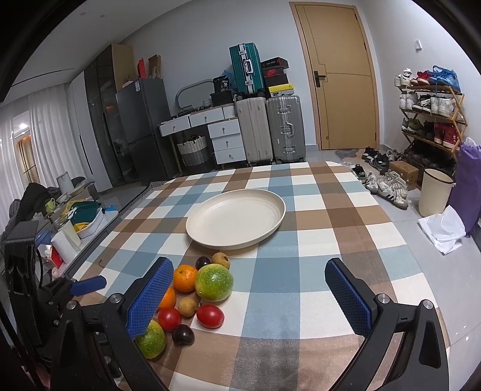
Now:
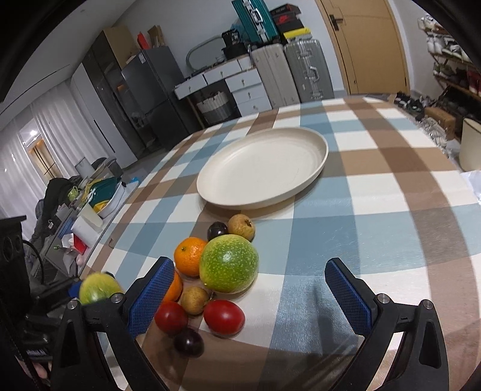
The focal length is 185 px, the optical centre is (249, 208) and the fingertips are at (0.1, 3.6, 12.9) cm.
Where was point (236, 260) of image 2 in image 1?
[221, 278]
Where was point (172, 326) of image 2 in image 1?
[171, 323]
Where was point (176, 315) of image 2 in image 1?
[174, 315]
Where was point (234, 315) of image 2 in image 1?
[218, 313]
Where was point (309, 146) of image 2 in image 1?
[273, 207]
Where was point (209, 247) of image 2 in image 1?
[203, 269]
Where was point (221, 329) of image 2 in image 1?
[209, 323]
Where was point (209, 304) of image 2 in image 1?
[198, 309]
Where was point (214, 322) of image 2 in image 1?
[204, 318]
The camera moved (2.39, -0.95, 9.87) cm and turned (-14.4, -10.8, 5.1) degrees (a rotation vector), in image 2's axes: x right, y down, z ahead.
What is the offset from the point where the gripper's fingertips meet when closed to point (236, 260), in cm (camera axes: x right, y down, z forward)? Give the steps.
Match in image 1: (221, 278)
Lens distortion: too large to triangulate
Estimated depth ≈ 14.5 cm
Right of the camera = (x − centre x) × depth ÷ focal length = (236 − 249) × 14.5 ÷ 185 = -1.0 cm
Down from the camera = (y − centre y) × depth ÷ focal length = (260 − 208) × 14.5 ÷ 185 = 4.1 cm
From the fingertips = (right, down, depth) − fingertips = (-1.0, 4.1, 14.5) − (0.1, 3.6, 12.9) = (-1.1, 0.5, 1.6) cm
Would closing now pinch that exact spot? maybe
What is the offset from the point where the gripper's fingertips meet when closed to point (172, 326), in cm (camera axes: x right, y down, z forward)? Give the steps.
Match in image 1: (171, 323)
Lens distortion: too large to triangulate
Estimated depth ≈ 13.6 cm
Right of the camera ≈ -7.2 cm
Down from the camera ≈ 11.1 cm
From the fingertips = (right, down, depth) − fingertips = (-7.2, 11.1, 13.6) − (0.1, 3.6, 12.9) = (-7.3, 7.5, 0.7) cm
Would closing now pinch that exact spot? no
